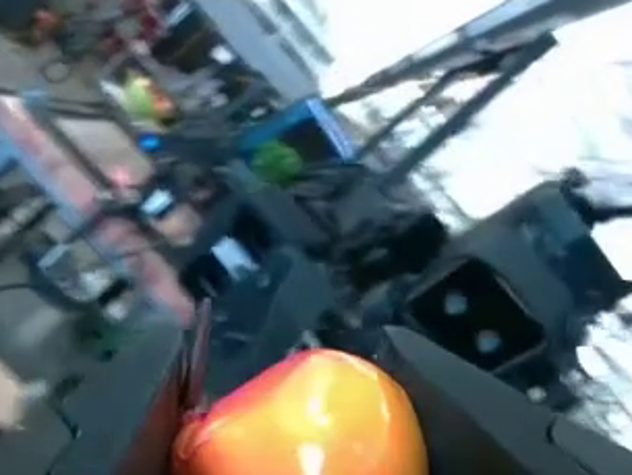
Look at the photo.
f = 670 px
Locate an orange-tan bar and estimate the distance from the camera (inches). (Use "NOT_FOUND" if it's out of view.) NOT_FOUND
